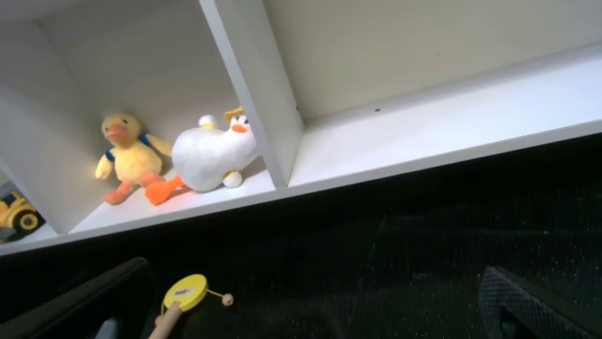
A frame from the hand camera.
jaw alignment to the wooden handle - 13.8 centimetres left / 21.0 centimetres down
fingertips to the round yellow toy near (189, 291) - 12.8 centimetres left / 21.1 centimetres down / 16.7 centimetres forward
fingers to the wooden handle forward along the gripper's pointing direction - 12.8 centimetres
